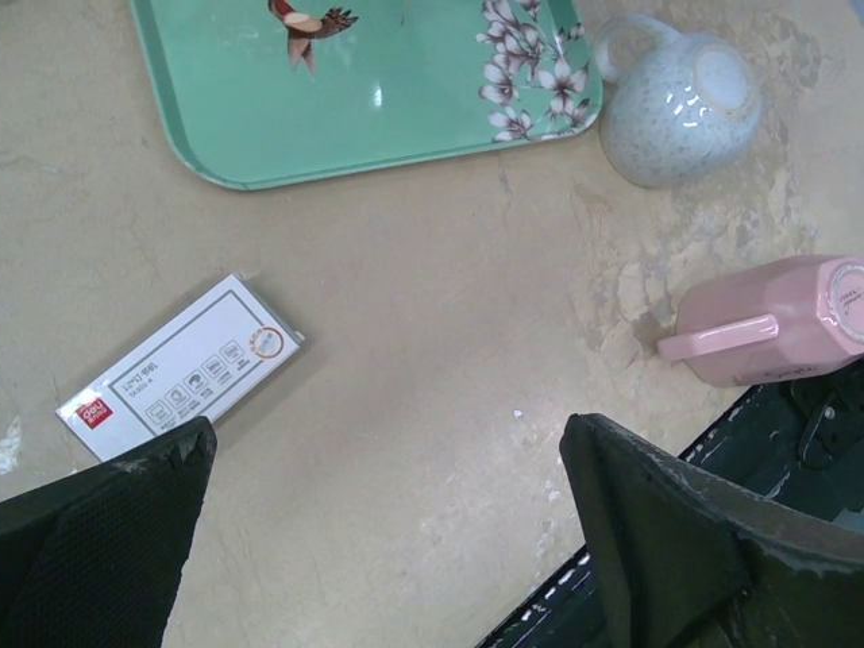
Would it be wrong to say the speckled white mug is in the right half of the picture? no
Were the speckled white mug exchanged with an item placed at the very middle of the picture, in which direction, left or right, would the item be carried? right
